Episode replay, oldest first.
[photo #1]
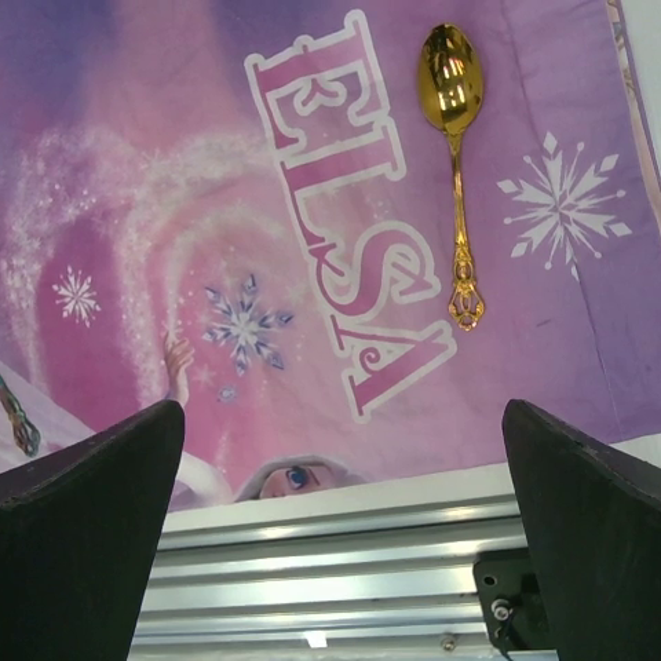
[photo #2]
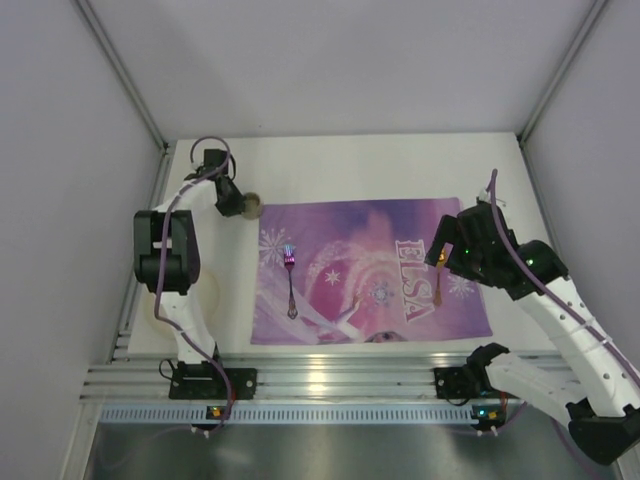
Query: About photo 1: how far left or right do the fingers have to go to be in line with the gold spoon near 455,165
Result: right 60 mm
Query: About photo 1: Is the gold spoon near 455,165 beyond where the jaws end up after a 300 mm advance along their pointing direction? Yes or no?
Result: no
